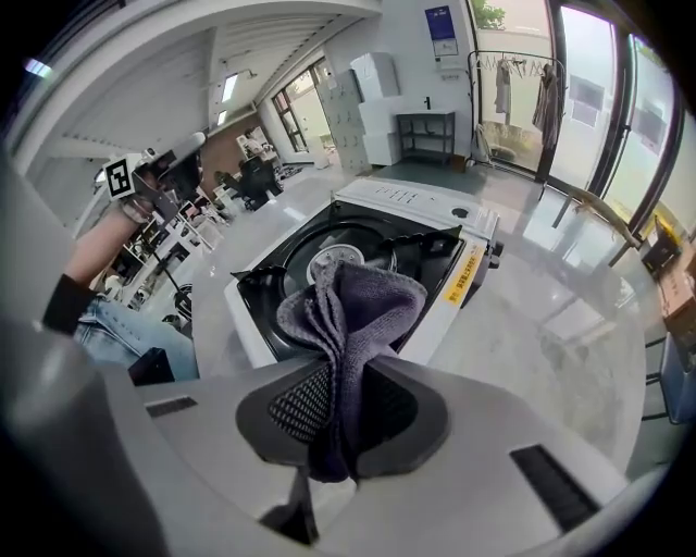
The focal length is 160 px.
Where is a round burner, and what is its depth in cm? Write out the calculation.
Location: (339, 252)
Edges: (306, 270), (359, 249)
Apparent size = sqrt((359 - 306)^2 + (270 - 249)^2) = 57 px
Physical size: about 6.4 cm
Depth = focal length * physical size / apparent size = 160 * 6.4 / 57 = 18.0 cm
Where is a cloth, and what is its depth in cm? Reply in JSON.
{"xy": [359, 308], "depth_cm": 9.6}
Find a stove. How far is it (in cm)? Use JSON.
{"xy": [429, 236], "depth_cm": 15.6}
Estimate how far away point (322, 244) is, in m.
0.207
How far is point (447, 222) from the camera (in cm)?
17.3
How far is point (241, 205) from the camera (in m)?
3.996
